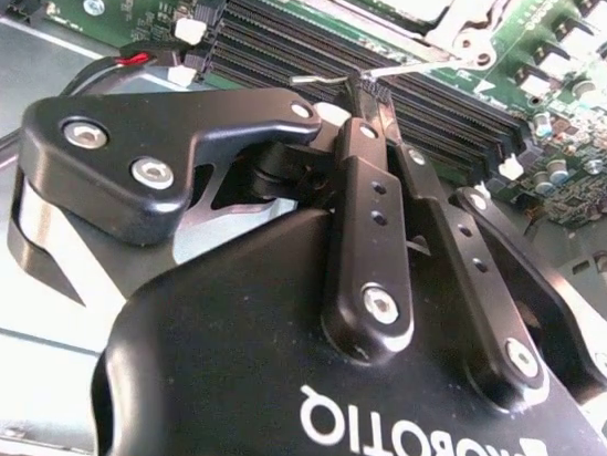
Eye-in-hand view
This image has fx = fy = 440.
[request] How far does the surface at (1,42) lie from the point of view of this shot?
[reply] about 16.3 centimeters
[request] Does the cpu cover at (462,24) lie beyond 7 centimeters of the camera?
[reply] yes
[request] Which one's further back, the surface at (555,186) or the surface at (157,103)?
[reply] the surface at (555,186)
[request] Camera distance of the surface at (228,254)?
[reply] about 7.7 centimeters
